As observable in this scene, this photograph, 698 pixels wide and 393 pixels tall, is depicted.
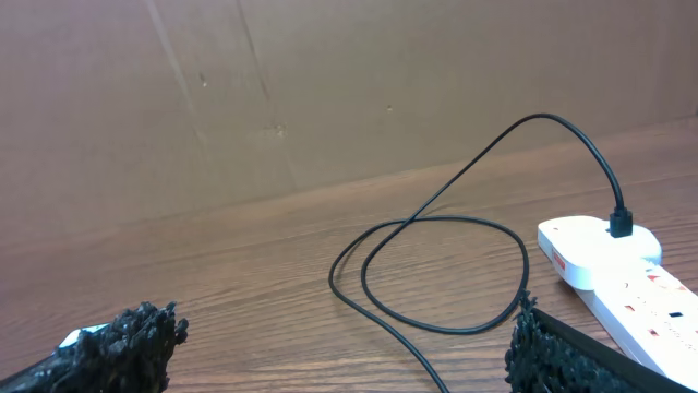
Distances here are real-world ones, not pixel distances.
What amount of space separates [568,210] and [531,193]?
0.060 m

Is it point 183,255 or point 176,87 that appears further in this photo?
point 176,87

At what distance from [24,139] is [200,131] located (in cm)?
34.0

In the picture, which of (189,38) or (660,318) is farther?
(189,38)

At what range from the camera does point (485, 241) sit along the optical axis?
1.340 feet

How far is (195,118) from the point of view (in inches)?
24.24

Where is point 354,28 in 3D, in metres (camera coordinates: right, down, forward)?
(0.014, -0.254, 0.539)

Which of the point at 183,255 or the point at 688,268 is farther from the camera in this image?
the point at 183,255

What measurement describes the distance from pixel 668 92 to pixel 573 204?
31.3 centimetres

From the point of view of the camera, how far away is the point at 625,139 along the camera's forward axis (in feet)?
1.774

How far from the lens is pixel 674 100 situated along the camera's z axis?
1.822ft

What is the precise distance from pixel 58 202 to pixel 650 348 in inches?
36.13

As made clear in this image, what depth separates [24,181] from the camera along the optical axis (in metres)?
0.691

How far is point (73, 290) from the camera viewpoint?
540mm

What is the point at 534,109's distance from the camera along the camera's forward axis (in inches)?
22.65

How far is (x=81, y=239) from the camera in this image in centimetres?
72.7

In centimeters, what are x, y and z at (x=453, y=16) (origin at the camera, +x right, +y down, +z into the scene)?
(16.0, -26.5, 52.4)
